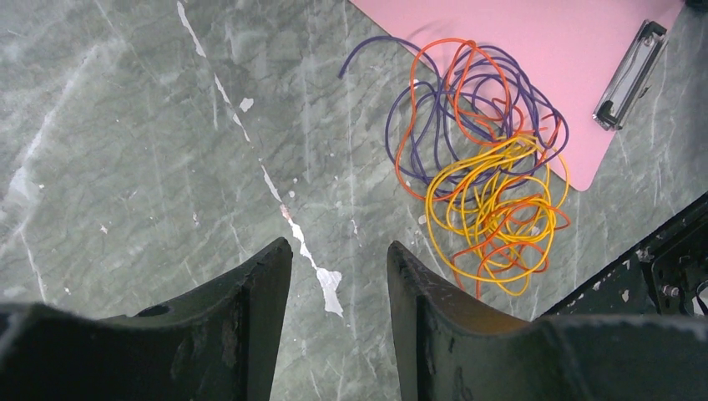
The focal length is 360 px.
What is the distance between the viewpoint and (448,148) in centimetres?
26.1

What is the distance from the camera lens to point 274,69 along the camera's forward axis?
8.51 inches

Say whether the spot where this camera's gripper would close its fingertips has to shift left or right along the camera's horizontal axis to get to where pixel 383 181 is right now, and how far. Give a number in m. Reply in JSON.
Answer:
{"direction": "right", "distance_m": 0.027}

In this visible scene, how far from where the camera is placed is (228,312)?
76 mm

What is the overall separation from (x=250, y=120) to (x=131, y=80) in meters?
0.07

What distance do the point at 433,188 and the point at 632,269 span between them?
249 mm

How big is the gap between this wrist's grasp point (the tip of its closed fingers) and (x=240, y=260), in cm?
9.9

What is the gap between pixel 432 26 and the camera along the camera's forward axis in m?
0.24

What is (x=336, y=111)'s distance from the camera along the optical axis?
23.1 cm

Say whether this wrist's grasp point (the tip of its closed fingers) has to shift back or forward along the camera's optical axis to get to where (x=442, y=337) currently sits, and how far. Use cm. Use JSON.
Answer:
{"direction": "back", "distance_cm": 8.9}

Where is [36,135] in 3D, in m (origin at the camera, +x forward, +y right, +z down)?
(0.183, -0.162, -0.034)

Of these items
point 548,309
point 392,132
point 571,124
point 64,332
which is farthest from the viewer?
point 548,309

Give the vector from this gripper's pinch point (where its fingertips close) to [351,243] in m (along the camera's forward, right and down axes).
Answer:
(0.096, 0.005, 0.010)

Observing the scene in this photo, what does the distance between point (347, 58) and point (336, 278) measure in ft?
0.47

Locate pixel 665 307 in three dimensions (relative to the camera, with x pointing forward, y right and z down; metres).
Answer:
(0.351, 0.309, 0.104)

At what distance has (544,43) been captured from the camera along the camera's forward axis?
0.28 m

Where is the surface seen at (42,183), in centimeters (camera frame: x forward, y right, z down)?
(18.6, -16.2, -1.0)

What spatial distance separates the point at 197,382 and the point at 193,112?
0.18 meters

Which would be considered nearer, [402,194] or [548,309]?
[402,194]

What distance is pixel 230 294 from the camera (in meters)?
0.09

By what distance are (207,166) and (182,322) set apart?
161 millimetres

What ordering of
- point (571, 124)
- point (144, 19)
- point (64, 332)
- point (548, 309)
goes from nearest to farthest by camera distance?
point (64, 332) → point (144, 19) → point (571, 124) → point (548, 309)

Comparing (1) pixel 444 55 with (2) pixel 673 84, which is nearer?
(1) pixel 444 55

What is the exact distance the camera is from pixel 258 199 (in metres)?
0.22

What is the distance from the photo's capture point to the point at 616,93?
30.0cm

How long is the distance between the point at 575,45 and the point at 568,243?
16.3 centimetres

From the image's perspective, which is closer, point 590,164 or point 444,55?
point 444,55
